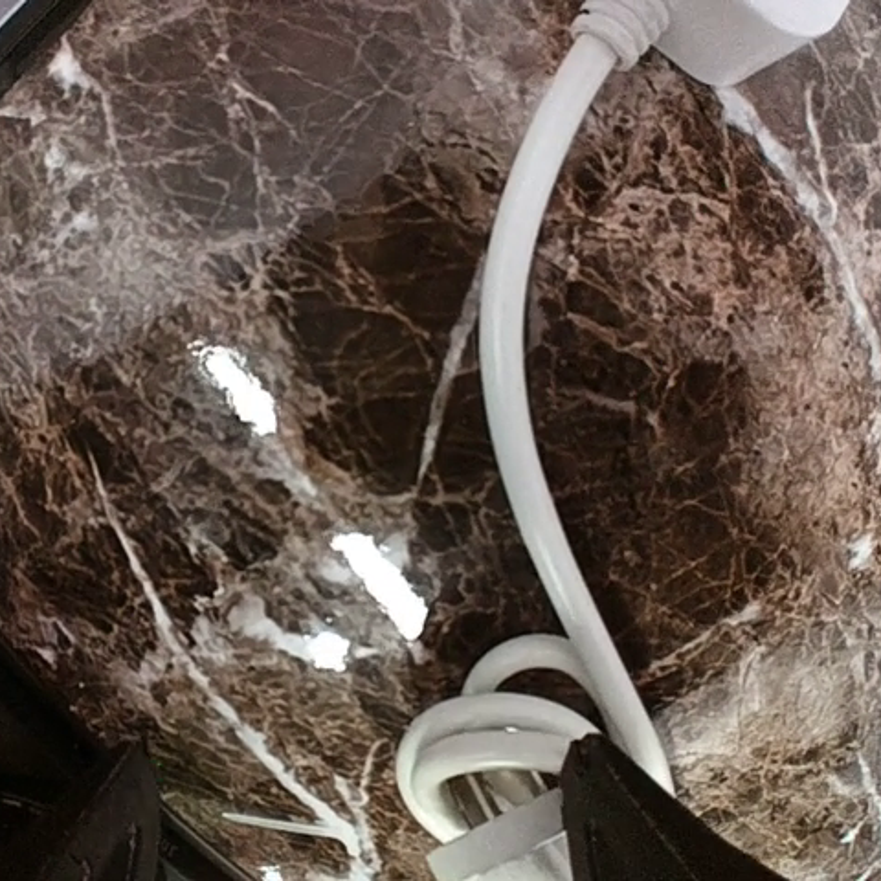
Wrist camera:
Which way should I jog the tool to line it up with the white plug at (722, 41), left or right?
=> right
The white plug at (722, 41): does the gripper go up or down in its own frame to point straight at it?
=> up
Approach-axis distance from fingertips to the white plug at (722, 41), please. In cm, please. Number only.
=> 2.9
